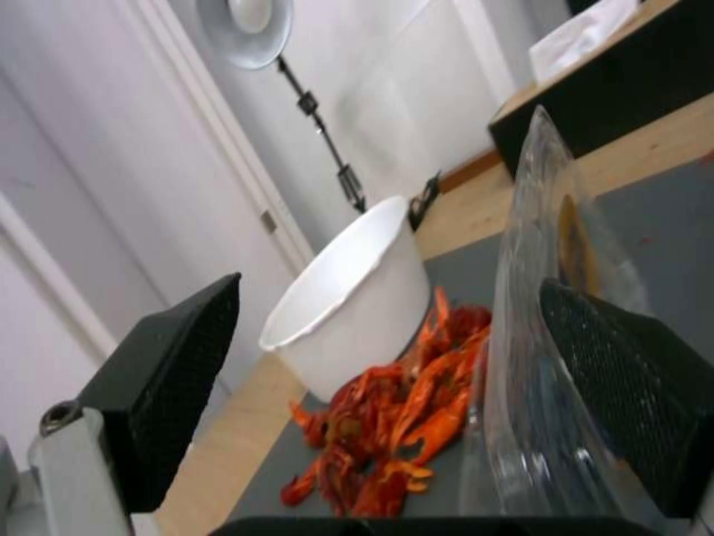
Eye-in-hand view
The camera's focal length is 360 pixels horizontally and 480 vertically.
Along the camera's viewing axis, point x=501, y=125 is 0.474 m out.
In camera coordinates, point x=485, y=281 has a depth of 0.397 m.
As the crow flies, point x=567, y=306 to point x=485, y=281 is 0.304 m.
